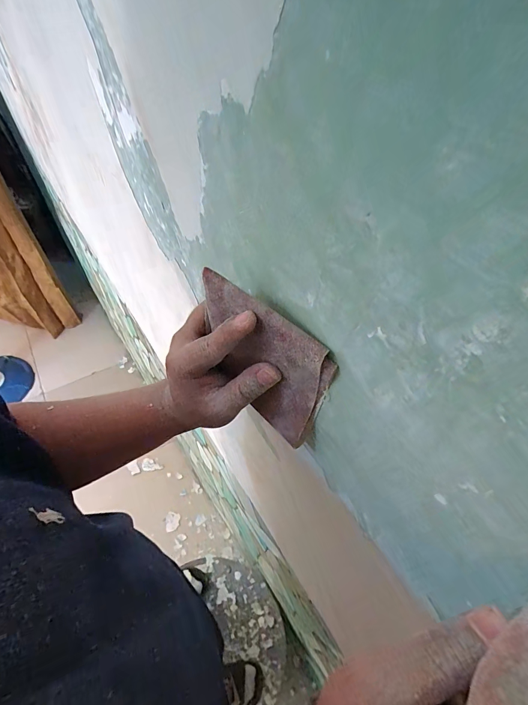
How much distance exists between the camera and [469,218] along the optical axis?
0.114 meters

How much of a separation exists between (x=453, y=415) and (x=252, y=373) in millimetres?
141

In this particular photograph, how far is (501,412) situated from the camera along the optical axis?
0.135 m

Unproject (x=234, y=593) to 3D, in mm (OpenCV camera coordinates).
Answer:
(-101, 837, 1239)

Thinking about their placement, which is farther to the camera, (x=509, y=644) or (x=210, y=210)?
(x=210, y=210)

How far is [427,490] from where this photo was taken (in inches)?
7.71

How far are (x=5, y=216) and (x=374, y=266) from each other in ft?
6.963

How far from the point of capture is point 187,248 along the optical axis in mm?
359

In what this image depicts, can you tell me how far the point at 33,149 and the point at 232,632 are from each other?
2176mm

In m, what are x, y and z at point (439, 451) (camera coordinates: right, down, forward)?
(0.086, 0.048, 0.174)

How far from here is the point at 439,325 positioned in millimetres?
141

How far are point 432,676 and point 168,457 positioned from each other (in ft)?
6.079

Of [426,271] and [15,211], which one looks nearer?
[426,271]

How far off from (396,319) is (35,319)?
8.209 feet

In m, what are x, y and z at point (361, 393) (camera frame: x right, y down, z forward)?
(0.057, 0.024, 0.208)

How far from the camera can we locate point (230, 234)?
261 mm

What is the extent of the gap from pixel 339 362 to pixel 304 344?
0.023 meters

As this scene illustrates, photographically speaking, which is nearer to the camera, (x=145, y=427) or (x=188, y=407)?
(x=188, y=407)

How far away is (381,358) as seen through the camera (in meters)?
0.179

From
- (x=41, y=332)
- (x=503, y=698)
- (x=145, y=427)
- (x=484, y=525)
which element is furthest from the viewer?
(x=41, y=332)

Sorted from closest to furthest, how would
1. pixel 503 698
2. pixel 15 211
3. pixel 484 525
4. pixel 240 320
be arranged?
pixel 503 698
pixel 484 525
pixel 240 320
pixel 15 211

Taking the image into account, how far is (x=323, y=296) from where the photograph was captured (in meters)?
0.196

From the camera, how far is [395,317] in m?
0.159
